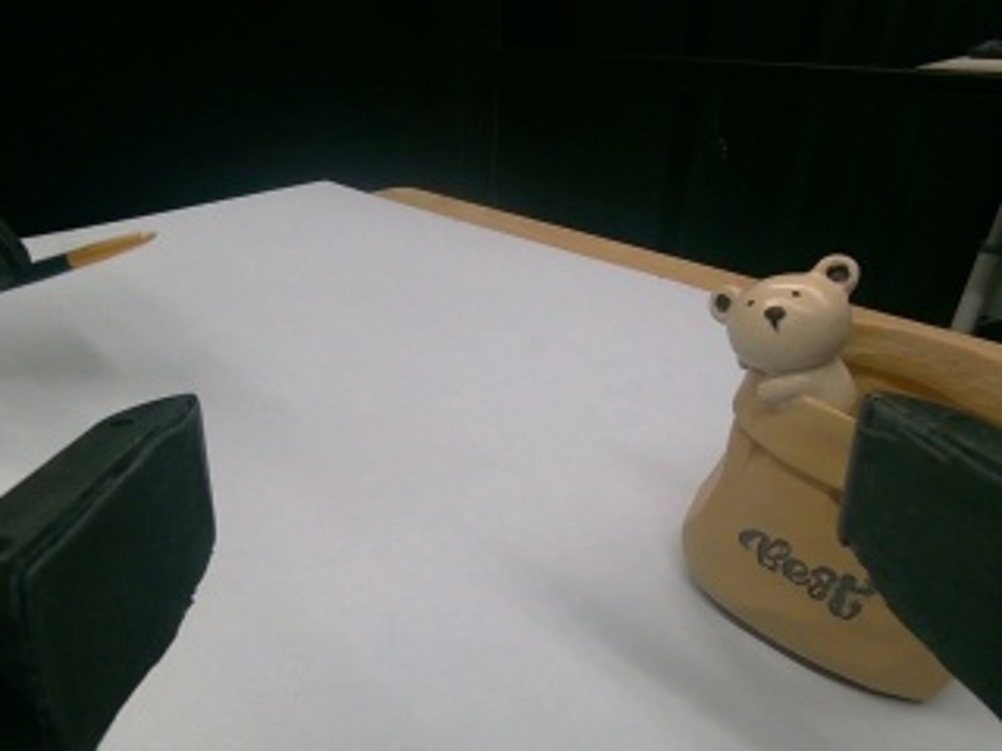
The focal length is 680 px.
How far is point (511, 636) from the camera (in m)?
0.199
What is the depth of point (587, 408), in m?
0.311
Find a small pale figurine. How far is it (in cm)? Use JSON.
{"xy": [784, 317], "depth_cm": 16.0}
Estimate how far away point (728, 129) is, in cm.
152.4
